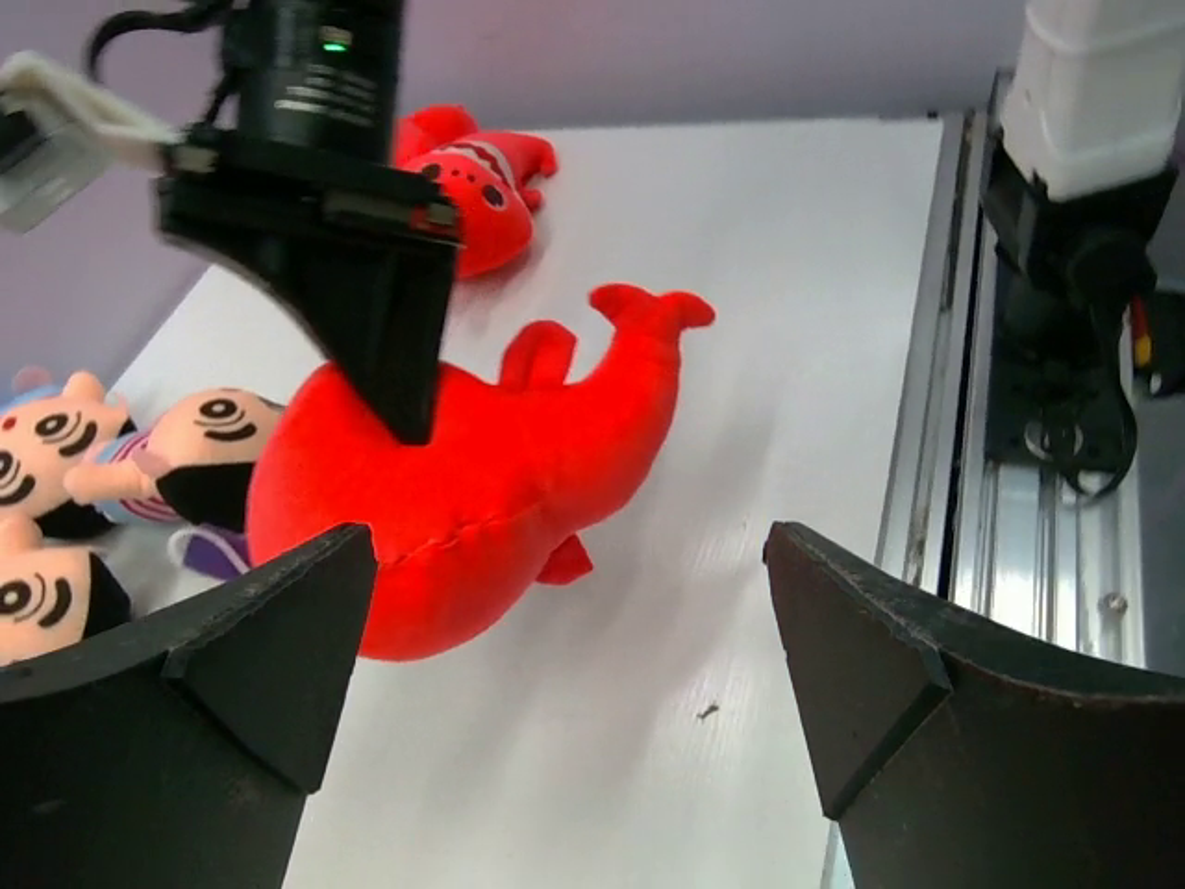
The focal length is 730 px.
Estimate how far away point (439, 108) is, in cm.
70.5
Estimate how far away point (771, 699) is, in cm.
38.6
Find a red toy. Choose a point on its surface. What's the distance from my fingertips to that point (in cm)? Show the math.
Where the fingertips would meet: at (569, 534), depth ≈ 14.9 cm
Red toy: at (474, 513), depth ≈ 27.7 cm
Ahead = object depth - fingertip depth = 27.7 - 14.9 = 12.8 cm
Right of the fingertips ≈ -4.1 cm
Down from the fingertips ≈ 0.6 cm
Distance = √(ahead² + right² + down²) = √(12.8² + (-4.1)² + 0.6²) = 13.5 cm
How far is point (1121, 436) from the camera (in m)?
0.408
